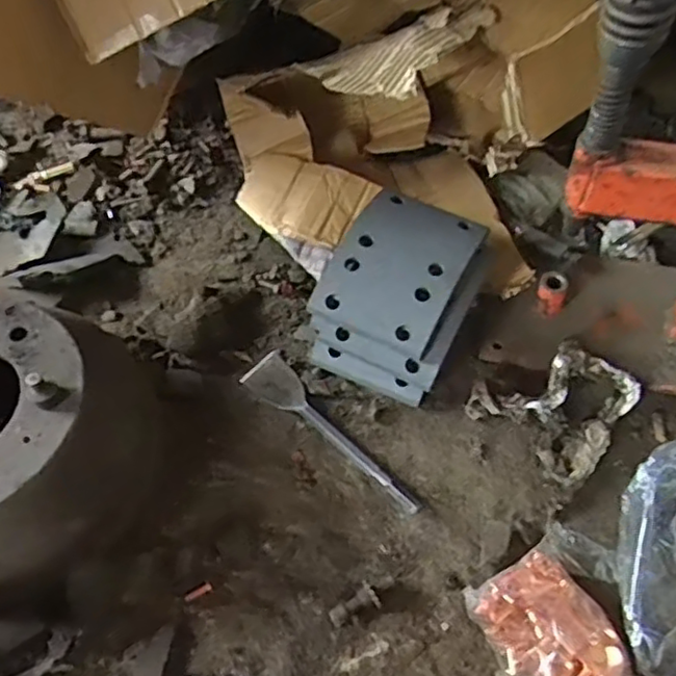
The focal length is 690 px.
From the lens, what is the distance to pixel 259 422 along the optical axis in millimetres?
741

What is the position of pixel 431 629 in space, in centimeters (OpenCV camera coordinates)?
(8.4, 26.3, 62.4)

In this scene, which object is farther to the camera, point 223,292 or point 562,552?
point 223,292

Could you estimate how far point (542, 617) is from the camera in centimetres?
60.3

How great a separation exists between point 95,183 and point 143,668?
2.024ft

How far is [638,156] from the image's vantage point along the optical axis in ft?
2.024

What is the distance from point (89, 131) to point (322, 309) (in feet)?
1.656

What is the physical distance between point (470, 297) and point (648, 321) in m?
0.217

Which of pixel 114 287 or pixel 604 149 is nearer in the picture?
pixel 604 149

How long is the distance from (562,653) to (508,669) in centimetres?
4.8

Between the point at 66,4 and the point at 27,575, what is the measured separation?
57.2 centimetres

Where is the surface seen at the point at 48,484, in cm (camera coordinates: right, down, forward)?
(-24.2, 12.2, 57.7)

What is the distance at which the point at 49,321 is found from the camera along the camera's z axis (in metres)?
0.658

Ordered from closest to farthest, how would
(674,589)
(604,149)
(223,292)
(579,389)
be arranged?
(604,149), (674,589), (579,389), (223,292)

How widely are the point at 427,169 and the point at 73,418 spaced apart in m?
0.575

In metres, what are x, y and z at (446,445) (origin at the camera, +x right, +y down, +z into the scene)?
(0.113, 0.112, 0.720)

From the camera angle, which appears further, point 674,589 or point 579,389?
point 579,389

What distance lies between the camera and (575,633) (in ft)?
1.952

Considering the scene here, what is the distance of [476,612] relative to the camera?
0.607 m

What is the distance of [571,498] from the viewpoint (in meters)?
0.677

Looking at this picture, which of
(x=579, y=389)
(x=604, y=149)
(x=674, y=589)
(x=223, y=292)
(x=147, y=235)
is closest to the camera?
(x=604, y=149)

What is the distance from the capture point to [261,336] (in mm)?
807

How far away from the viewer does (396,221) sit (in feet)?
2.475
